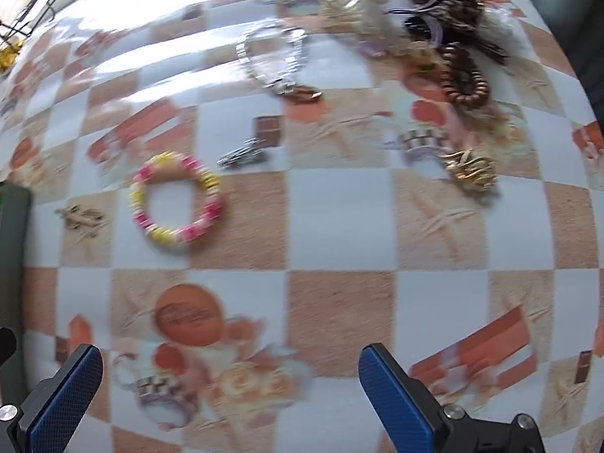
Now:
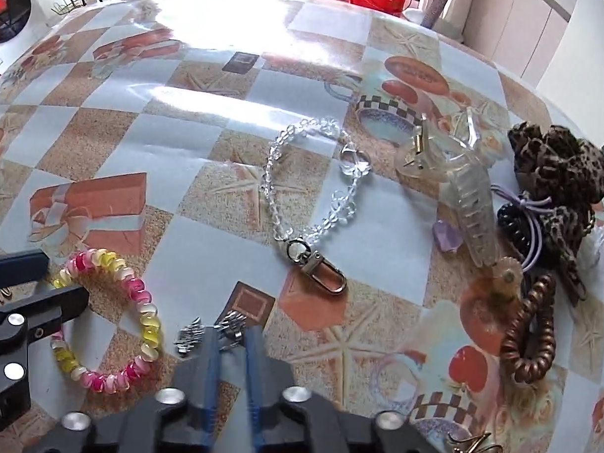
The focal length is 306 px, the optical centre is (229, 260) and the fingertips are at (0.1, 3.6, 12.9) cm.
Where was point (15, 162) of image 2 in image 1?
[57, 145]
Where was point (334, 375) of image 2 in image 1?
[338, 140]
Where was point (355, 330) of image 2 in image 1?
[337, 112]
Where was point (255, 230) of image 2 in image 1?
[251, 89]
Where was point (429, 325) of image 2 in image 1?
[384, 96]
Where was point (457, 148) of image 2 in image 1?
out of view
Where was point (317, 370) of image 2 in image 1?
[327, 140]
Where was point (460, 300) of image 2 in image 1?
[399, 78]
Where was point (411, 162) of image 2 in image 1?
[326, 19]
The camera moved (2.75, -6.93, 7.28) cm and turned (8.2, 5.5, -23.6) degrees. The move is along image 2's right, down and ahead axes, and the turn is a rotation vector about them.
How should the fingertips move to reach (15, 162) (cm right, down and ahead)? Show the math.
In image 1: (57, 145)
Lens distortion: too large to triangulate
Depth ≈ 19.9 cm
Right of the camera ≈ -17.9 cm
Down from the camera ≈ -8.2 cm
From the fingertips = (right, down, depth) - fingertips = (-17.9, -8.2, 19.9) - (0.1, 3.6, 12.9) = (-18.0, -11.8, 7.0) cm
Between the fingers? no
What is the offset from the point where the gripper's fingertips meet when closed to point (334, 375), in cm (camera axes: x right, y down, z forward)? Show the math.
In image 1: (338, 140)
Lens distortion: too large to triangulate
Depth ≈ 11.8 cm
Right of the camera ≈ 4.4 cm
Down from the camera ≈ 4.9 cm
From the fingertips = (right, down, depth) - fingertips = (4.4, 4.9, 11.8) - (0.1, 3.6, 12.9) = (4.3, 1.3, -1.1) cm
Between the fingers? maybe
